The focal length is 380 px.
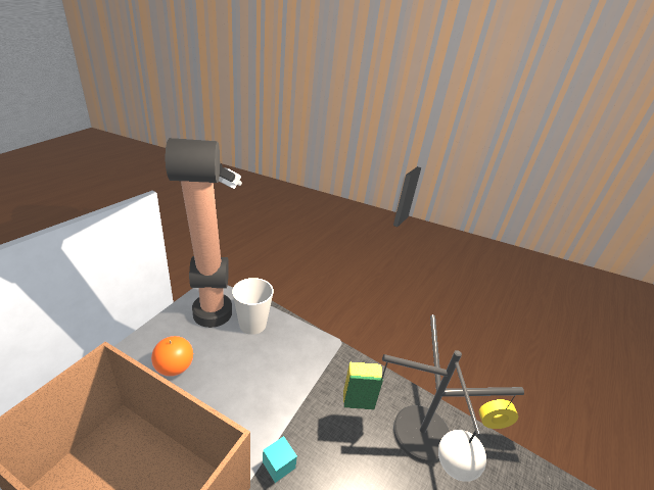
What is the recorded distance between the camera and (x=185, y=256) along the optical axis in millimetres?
2216

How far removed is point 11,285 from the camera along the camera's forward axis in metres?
0.892

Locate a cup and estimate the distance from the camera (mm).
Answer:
[257, 312], 862 mm

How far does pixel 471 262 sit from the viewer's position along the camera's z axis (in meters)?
2.499

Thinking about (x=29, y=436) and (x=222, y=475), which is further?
(x=29, y=436)

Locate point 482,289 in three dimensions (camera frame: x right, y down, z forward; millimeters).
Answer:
(926, 264, 2280)

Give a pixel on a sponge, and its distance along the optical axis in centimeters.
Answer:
(362, 386), 67.2 centimeters

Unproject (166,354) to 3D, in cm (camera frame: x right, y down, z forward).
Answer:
(-31.7, 21.7, 75.7)

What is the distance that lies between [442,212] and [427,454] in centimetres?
230.4

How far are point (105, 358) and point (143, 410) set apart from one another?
0.403ft

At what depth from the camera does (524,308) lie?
217.5 cm

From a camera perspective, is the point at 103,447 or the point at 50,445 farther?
the point at 103,447

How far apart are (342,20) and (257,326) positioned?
2.242 meters

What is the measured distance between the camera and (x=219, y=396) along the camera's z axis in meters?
0.770

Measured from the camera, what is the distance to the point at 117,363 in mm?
648

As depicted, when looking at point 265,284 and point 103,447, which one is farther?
point 265,284

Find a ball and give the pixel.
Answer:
(462, 455)

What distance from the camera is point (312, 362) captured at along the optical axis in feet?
2.835

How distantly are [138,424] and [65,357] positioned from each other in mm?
555

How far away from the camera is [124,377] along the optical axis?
26.00 inches
